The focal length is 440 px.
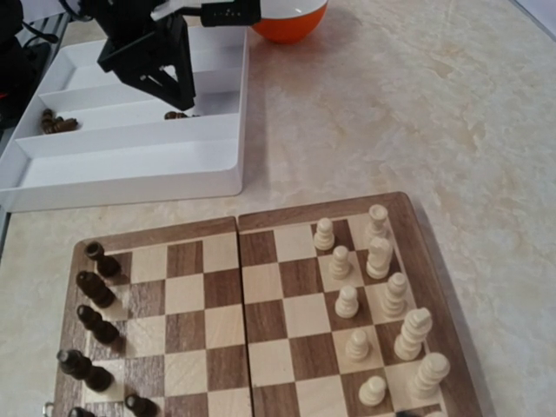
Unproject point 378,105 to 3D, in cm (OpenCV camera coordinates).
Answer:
(11.4, -11.3, 47.2)

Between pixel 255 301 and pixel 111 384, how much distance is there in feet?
0.388

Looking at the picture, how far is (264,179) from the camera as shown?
422mm

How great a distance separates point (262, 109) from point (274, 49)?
12.5 cm

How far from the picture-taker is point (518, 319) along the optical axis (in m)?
0.310

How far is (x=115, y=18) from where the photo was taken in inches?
13.67

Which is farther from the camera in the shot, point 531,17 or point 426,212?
point 531,17

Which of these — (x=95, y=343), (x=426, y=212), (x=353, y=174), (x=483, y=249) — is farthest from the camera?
(x=353, y=174)

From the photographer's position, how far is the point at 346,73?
513 mm

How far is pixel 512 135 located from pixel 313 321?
0.298m

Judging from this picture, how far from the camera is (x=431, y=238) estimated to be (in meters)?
0.363

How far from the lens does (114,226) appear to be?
0.406 meters

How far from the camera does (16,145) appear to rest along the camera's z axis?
457 millimetres

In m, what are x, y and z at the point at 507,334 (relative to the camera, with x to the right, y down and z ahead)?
(0.176, 0.094, 0.304)

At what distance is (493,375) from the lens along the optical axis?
0.287 metres

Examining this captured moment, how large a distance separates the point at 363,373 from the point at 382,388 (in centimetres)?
3.2

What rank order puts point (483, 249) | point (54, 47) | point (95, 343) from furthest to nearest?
point (54, 47), point (483, 249), point (95, 343)

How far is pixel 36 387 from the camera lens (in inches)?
12.36

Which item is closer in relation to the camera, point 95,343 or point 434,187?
point 95,343

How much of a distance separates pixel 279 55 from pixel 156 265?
13.11 inches

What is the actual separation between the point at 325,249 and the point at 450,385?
133 millimetres

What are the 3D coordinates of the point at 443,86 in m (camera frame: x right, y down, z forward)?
(0.196, -0.141, 0.484)

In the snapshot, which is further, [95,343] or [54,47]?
[54,47]
